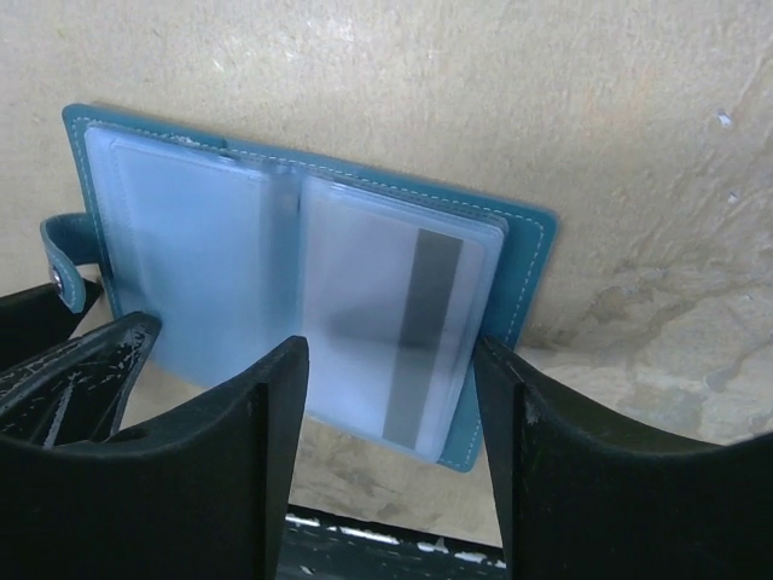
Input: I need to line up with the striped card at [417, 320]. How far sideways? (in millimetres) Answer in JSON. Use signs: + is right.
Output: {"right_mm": 8}
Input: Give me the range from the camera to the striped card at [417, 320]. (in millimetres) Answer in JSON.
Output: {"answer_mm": 149}
